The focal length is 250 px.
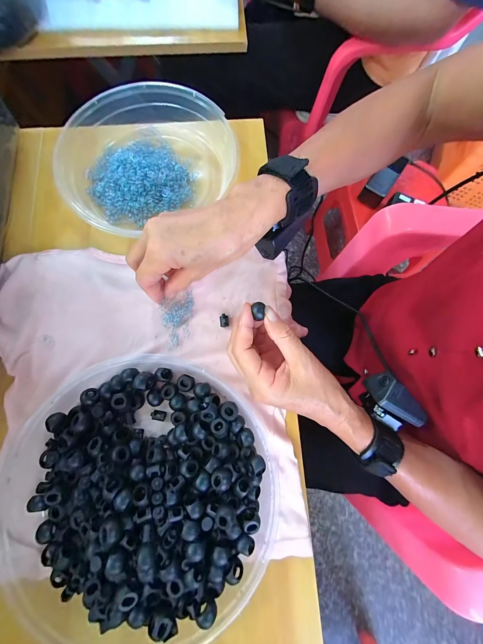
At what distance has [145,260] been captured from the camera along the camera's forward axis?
0.726 ft

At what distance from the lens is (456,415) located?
0.239 m

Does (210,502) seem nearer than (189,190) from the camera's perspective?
Yes

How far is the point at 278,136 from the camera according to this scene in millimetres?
638

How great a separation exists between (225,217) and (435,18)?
1.751 feet

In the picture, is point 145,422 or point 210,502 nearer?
point 210,502

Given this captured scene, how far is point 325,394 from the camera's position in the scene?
22.0cm

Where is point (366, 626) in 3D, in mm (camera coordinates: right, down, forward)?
(319, 778, 640)

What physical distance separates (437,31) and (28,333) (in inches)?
29.24

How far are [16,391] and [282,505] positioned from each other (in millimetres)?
291

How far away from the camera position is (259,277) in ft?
0.965

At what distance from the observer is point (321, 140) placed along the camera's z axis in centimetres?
22.7

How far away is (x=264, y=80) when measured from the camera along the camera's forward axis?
51.2 cm

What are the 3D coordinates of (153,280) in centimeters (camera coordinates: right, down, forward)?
(-8.2, -3.9, 23.3)

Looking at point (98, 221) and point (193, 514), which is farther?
point (98, 221)

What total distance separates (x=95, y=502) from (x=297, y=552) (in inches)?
7.49

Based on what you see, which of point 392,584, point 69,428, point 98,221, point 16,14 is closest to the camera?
point 69,428

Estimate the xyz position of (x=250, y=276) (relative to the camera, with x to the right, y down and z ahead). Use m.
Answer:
(0.010, -0.053, 0.295)

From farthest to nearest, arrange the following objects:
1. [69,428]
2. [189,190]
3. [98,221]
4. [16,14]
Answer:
[16,14]
[189,190]
[98,221]
[69,428]

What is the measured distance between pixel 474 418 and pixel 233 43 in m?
0.649

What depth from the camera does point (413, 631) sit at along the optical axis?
651 mm

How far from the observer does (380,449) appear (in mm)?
232

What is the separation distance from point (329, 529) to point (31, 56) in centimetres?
122.1
